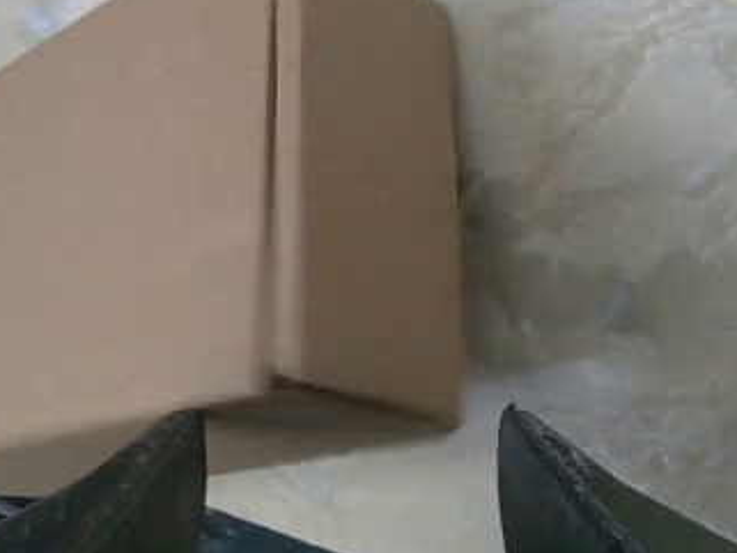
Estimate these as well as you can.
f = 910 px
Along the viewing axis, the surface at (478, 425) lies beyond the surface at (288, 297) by 75mm.
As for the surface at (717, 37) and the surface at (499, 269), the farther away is the surface at (499, 269).
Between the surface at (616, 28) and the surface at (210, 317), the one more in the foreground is the surface at (210, 317).
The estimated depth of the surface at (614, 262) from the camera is 187mm.
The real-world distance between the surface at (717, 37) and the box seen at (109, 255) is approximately 119mm.
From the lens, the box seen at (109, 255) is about 163mm away.
